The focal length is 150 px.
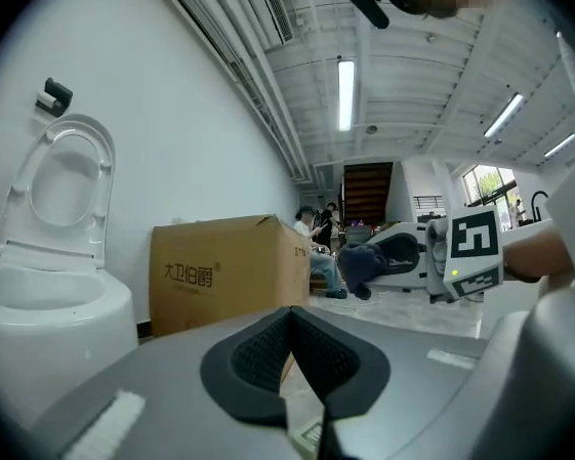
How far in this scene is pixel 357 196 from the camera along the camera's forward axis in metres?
4.059

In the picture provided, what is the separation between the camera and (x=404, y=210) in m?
3.068

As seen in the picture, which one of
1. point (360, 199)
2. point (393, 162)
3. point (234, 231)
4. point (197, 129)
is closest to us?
point (234, 231)

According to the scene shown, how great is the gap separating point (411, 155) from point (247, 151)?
3.455 meters

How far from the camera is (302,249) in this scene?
733 millimetres

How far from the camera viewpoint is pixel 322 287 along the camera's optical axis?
2.168 metres

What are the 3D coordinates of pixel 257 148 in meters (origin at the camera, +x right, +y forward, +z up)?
(-0.434, 2.073, 1.190)

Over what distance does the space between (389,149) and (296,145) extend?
7.037ft

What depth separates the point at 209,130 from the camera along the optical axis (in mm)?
1160

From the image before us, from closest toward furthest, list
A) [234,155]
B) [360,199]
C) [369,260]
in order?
1. [369,260]
2. [234,155]
3. [360,199]

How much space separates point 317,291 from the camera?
6.923 feet

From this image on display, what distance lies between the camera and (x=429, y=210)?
2.969m

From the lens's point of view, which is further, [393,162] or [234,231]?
[393,162]

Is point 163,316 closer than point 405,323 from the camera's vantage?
Yes

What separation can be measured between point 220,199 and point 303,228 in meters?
1.112

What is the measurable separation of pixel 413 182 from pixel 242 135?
12.436 feet

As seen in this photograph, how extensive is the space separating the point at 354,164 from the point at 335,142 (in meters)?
0.807

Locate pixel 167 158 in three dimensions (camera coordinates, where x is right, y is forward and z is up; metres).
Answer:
(-0.781, 0.811, 0.467)

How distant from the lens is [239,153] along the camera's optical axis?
161.9 centimetres

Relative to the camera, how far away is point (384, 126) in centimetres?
217.0

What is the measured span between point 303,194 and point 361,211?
6.180 feet

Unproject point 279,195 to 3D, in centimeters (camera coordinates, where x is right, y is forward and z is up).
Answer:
(-15.4, 283.3, 65.0)

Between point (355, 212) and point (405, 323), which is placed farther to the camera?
point (355, 212)
